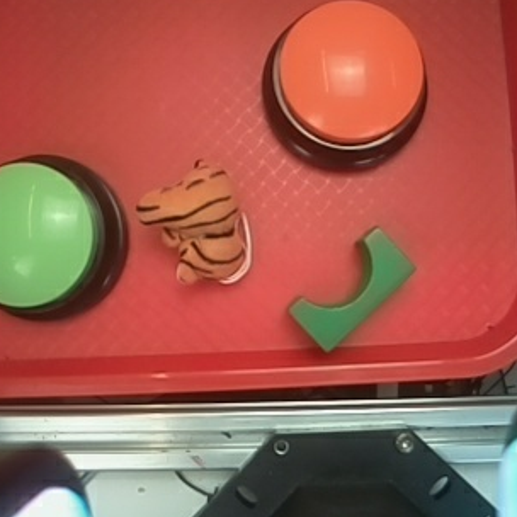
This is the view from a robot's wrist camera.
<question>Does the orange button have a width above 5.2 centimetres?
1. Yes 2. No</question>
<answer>1</answer>
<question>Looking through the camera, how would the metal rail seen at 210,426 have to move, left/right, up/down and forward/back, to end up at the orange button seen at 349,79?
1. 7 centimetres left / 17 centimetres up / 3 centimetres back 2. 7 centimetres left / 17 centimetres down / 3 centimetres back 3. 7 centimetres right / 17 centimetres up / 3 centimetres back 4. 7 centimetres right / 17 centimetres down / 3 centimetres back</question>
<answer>3</answer>
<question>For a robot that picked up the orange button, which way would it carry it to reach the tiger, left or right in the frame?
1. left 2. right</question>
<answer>1</answer>
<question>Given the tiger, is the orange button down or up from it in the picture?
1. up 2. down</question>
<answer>1</answer>
